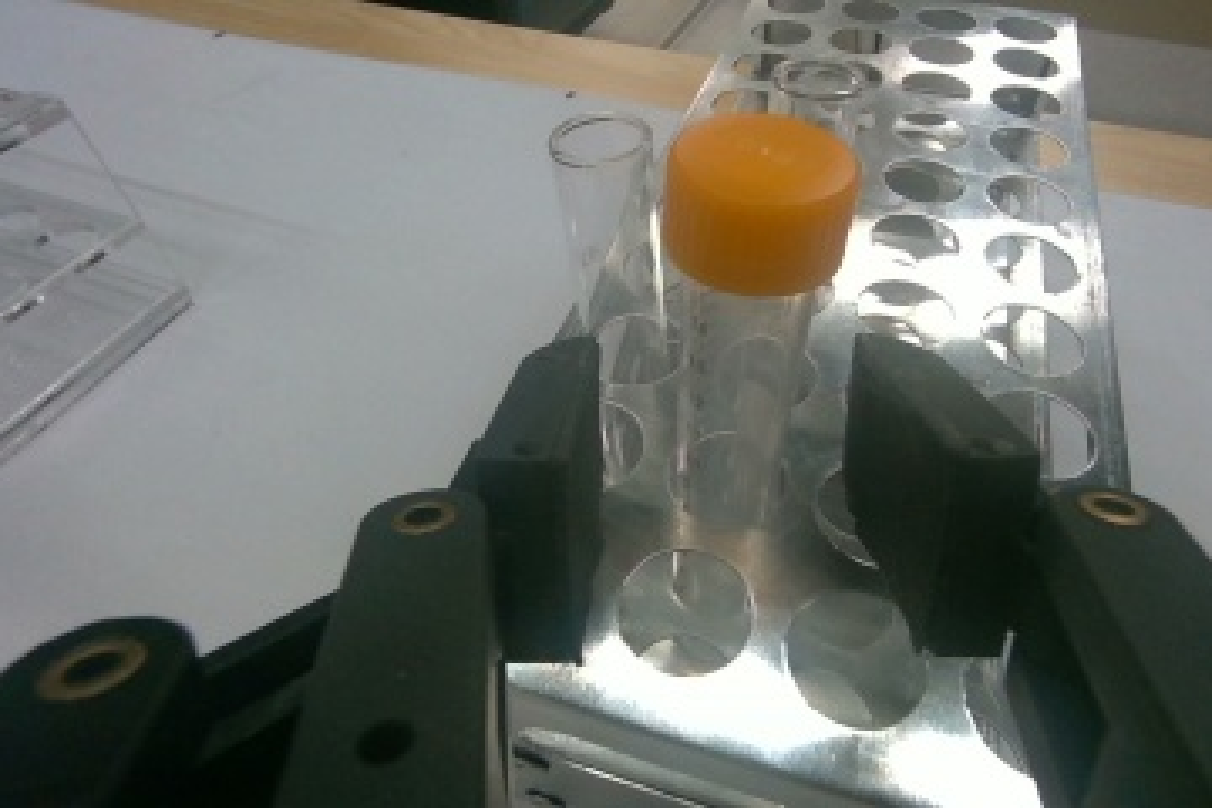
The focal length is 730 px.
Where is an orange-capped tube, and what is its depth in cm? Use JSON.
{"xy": [765, 173], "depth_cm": 7.5}
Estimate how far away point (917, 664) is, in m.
0.097
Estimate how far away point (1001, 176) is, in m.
0.171
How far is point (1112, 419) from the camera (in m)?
0.120
